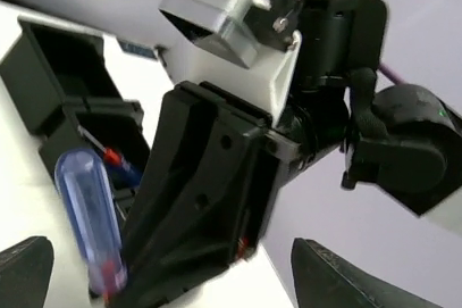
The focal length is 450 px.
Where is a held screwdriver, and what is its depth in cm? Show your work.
Position in the image: (86, 217)
Endpoints: (74, 229), (115, 216)
Apparent size = √((115 - 74)² + (229 - 216)²) = 43 px
Physical size ≈ 2.1 cm
Depth = focal length × physical size / apparent size = 450 × 2.1 / 43 = 22.0 cm
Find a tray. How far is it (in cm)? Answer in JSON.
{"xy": [64, 64], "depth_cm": 62.1}
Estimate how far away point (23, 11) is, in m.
0.649
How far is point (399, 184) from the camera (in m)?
0.278
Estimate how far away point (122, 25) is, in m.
0.833
